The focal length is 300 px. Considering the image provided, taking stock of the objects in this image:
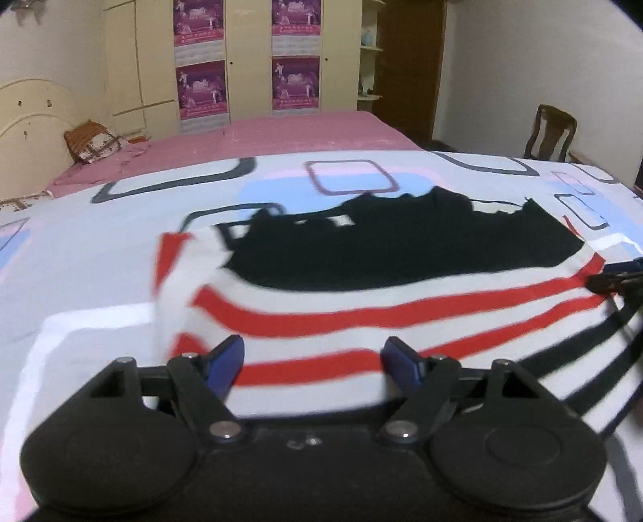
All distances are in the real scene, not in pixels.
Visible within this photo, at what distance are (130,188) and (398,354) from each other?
40.9cm

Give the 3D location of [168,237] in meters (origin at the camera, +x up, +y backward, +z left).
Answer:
(0.027, -0.210, 0.114)

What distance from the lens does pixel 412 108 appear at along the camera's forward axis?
2.848 m

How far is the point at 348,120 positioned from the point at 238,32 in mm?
1182

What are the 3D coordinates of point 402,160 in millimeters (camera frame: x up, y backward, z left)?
(175, -432, -136)

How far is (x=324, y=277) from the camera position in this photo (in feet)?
0.668

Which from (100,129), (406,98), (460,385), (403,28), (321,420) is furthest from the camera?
(406,98)

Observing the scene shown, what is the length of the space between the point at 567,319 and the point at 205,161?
1.351m

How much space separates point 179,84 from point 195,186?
2171 millimetres

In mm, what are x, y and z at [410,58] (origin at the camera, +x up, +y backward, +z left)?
(2261, -2442, -996)

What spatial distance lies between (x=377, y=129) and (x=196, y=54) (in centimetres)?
152.2

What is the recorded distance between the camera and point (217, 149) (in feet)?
4.225

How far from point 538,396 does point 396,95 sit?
3365 millimetres

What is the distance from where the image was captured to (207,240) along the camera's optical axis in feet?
0.772

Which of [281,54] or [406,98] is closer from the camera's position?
[281,54]

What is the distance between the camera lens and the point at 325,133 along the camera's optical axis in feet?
4.535

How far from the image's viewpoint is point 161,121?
6.342 feet

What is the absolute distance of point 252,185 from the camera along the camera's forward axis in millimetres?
344

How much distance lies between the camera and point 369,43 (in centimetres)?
220.9

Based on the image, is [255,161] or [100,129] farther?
[100,129]

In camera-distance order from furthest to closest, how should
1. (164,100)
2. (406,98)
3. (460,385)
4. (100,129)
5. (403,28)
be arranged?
(406,98)
(403,28)
(164,100)
(100,129)
(460,385)

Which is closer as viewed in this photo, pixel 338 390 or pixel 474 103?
pixel 338 390

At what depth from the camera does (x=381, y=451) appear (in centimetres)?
5.2
